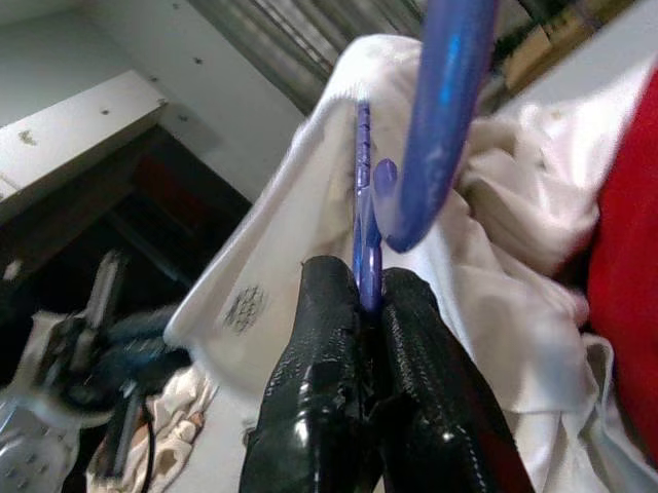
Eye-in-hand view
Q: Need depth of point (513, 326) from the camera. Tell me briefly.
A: About 21.2 cm from the camera.
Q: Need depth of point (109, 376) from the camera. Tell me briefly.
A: About 22.4 cm from the camera.
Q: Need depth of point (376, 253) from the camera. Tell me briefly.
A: About 8.7 cm from the camera.
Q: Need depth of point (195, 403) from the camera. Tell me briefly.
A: About 79.1 cm from the camera.
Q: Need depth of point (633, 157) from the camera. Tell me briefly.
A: About 20.7 cm from the camera.
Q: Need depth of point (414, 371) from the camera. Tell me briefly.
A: About 6.3 cm from the camera.
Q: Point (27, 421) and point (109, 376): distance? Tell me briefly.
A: approx 10.3 cm
